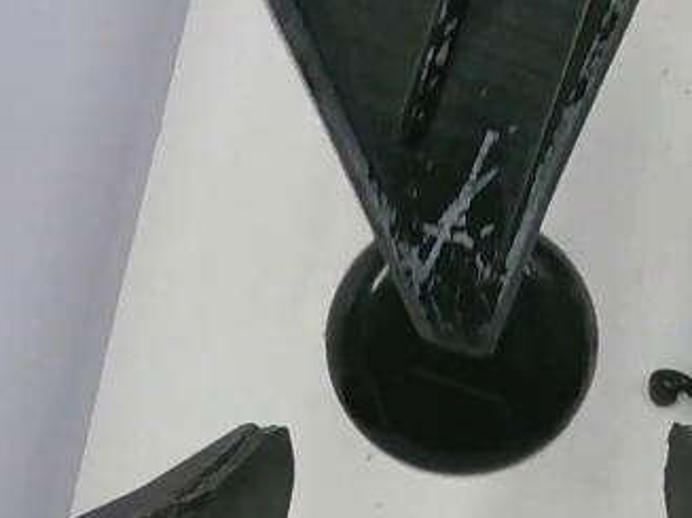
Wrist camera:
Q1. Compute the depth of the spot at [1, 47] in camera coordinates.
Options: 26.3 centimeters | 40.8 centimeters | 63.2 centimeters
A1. 63.2 centimeters

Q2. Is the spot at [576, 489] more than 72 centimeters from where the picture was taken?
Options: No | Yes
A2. No

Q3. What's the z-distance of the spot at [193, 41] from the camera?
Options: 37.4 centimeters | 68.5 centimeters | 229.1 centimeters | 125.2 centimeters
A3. 68.5 centimeters

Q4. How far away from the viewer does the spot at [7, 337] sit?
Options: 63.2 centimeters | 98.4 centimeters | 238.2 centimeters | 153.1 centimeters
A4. 63.2 centimeters

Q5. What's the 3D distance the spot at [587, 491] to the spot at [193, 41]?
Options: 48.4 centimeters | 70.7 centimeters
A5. 48.4 centimeters

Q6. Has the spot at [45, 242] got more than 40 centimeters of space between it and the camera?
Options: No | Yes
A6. Yes

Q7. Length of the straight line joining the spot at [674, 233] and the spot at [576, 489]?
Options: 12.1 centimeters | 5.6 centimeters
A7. 12.1 centimeters

